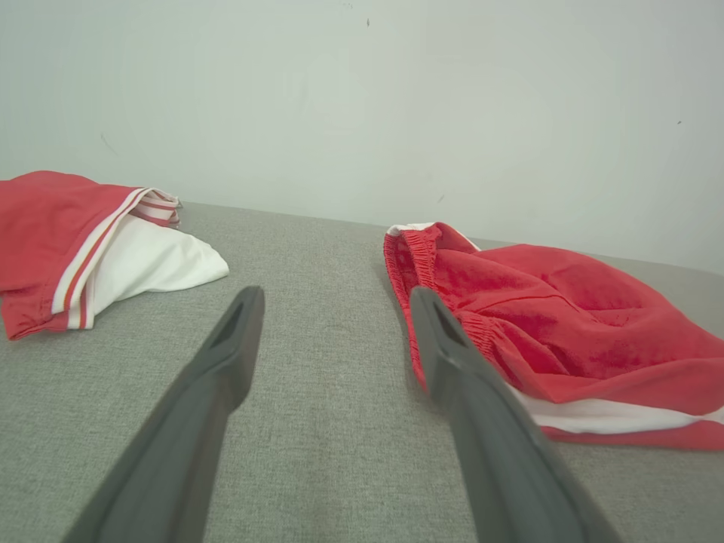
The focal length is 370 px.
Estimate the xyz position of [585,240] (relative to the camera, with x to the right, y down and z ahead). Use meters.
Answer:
(0.447, -0.062, 0.779)

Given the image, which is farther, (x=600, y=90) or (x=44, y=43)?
(x=600, y=90)

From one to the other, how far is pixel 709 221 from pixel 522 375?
861 mm

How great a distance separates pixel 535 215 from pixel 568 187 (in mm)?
73

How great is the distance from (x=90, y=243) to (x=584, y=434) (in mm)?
369

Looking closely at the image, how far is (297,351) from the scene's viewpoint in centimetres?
25.6

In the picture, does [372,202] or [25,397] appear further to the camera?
[372,202]

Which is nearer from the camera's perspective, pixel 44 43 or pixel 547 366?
pixel 547 366

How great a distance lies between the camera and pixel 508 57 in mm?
612

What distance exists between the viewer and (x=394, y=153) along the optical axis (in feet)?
2.16

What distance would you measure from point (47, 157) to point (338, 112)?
1.698 ft

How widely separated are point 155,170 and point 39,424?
54.7cm

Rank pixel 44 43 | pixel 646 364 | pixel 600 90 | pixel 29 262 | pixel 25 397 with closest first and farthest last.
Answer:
pixel 25 397, pixel 29 262, pixel 646 364, pixel 44 43, pixel 600 90

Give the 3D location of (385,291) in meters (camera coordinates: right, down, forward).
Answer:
(0.021, 0.018, 0.337)

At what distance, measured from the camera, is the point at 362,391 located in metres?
0.24

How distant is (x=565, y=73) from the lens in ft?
2.08

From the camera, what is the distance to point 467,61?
0.61 metres

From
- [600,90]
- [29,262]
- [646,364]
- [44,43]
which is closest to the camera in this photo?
[29,262]

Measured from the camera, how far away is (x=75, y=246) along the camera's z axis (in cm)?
25.0

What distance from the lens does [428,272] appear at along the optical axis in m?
0.32

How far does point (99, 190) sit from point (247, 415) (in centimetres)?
23.8

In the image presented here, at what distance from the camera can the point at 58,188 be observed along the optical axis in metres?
0.27

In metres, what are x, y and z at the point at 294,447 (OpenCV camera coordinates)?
(-0.038, 0.100, 0.200)
